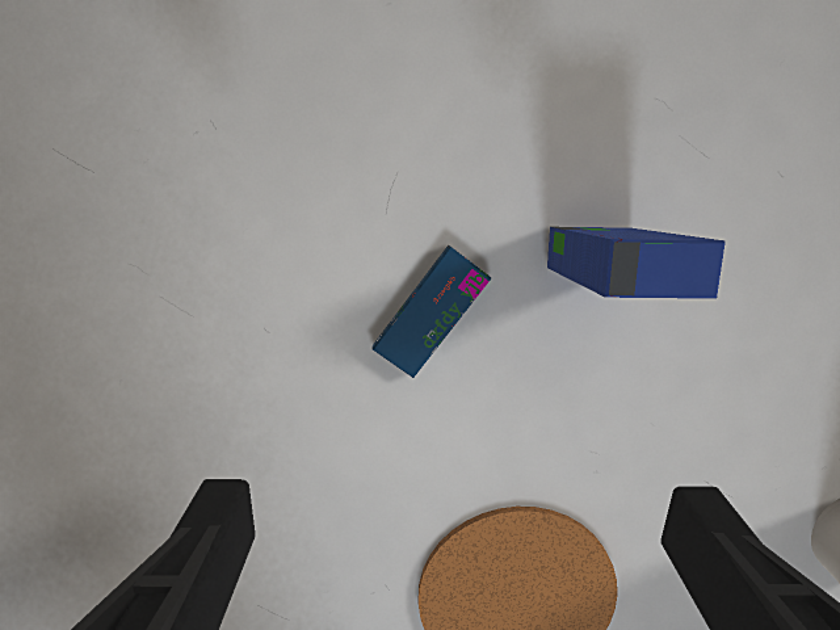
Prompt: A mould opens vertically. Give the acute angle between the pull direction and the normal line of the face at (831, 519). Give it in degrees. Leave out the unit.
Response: 84

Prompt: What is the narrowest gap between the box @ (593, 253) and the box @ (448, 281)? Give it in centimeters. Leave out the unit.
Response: 2.5

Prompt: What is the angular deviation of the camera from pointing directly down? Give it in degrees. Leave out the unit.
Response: 13

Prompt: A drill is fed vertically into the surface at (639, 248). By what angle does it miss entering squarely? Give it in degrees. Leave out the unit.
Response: 3

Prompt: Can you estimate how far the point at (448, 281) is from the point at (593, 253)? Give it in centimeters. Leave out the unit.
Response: 6.5

